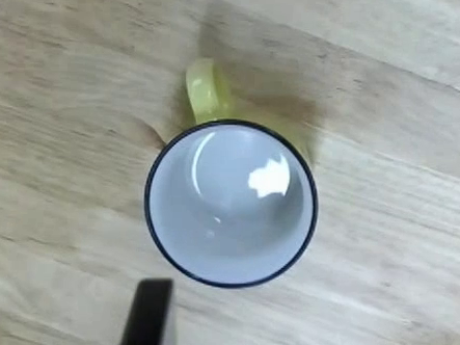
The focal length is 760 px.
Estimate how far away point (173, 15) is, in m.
0.474
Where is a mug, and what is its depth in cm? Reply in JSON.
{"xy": [230, 186], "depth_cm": 49.1}
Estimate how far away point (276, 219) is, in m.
0.488
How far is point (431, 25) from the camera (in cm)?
46.0
